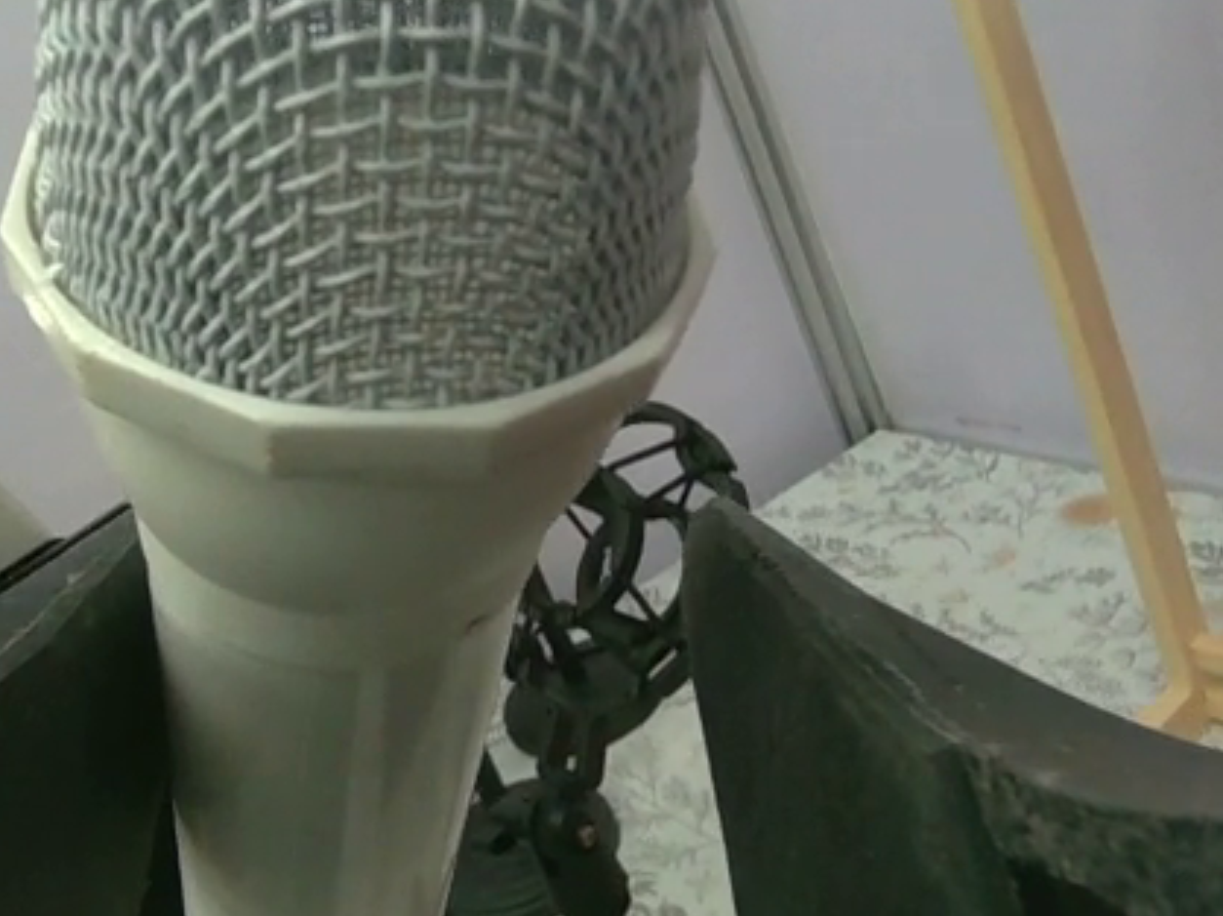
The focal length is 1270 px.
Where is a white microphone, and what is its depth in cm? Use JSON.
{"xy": [355, 235], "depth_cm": 8.0}
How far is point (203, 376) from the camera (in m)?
0.09
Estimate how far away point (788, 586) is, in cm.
11.0
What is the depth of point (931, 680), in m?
0.09
